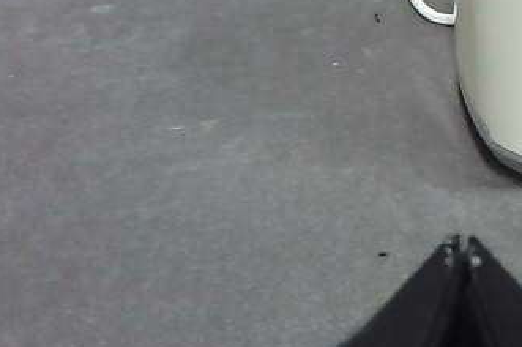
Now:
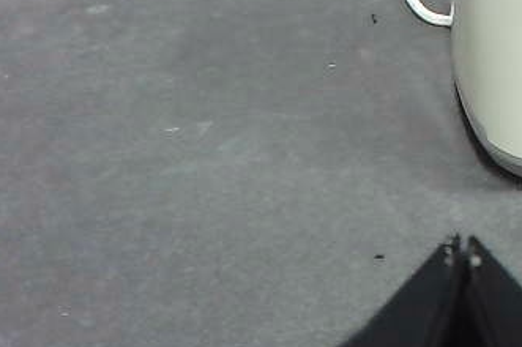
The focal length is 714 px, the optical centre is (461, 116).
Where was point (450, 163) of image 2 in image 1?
[453, 161]
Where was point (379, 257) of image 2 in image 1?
[382, 255]
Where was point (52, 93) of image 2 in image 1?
[56, 93]
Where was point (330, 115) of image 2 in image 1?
[333, 114]
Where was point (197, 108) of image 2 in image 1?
[201, 106]
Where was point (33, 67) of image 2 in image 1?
[37, 66]
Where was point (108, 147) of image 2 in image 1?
[111, 146]
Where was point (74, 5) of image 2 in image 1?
[78, 5]
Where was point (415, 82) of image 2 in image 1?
[418, 81]
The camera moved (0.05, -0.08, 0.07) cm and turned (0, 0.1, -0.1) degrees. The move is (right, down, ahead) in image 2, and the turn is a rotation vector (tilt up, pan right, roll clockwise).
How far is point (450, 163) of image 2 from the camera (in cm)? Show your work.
In image 1: (453, 161)
Lens distortion: small
Without the rotation = (453, 161) rotated by (0, -0.1, 0.1) degrees = (452, 161)
Disparity in x = 452 - 450 = 2 px, too small to triangulate
Estimated depth: about 36.0 cm
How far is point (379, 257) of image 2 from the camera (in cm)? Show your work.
In image 1: (382, 255)
Lens distortion: small
Without the rotation = (382, 255) rotated by (0, -0.1, 0.1) degrees = (380, 255)
Disparity in y = 255 - 257 = -2 px, too small to triangulate
Estimated depth: about 30.6 cm
